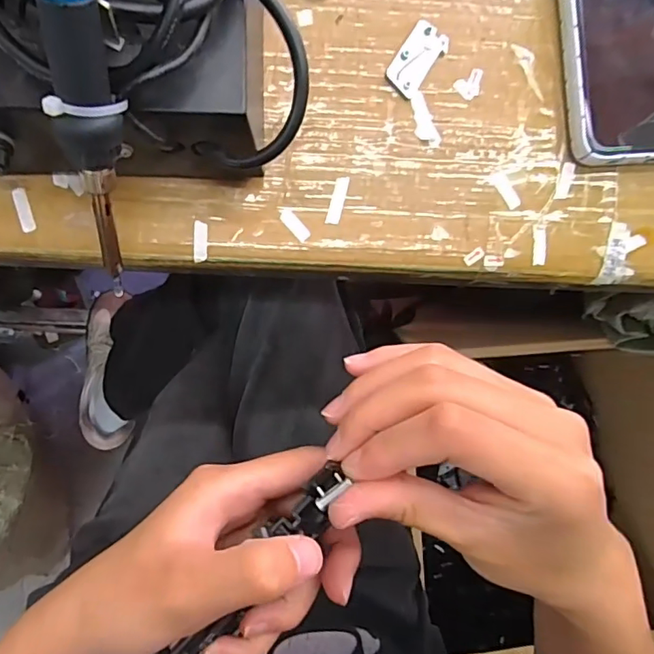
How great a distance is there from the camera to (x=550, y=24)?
0.279 metres

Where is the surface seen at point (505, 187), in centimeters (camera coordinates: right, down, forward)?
(8.5, -6.9, 27.2)

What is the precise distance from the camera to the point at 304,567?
16.7cm

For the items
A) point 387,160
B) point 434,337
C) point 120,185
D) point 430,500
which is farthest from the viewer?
point 434,337

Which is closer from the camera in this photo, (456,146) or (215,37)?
(215,37)

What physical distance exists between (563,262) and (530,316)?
0.510 m

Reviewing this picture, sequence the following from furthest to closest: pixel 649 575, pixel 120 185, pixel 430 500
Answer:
pixel 649 575
pixel 120 185
pixel 430 500

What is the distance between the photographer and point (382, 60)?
262 millimetres

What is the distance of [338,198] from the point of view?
25.6cm

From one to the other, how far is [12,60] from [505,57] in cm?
22.4

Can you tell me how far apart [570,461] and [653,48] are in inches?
8.74

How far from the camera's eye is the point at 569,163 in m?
0.279

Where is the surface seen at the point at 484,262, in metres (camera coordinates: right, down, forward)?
(0.075, -0.032, 0.271)

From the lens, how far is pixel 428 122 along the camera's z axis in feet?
0.866

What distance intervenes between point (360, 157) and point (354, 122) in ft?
0.055

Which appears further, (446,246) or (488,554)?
(446,246)

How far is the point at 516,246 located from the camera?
0.894ft

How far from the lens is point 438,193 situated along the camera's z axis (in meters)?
0.265

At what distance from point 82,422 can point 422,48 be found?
64.0 cm

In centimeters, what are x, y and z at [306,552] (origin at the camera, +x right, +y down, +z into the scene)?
(-0.7, 7.3, 17.0)

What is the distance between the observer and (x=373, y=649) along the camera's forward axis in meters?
0.379

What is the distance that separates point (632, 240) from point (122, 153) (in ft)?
0.811

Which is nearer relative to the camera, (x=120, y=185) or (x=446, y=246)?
(x=120, y=185)
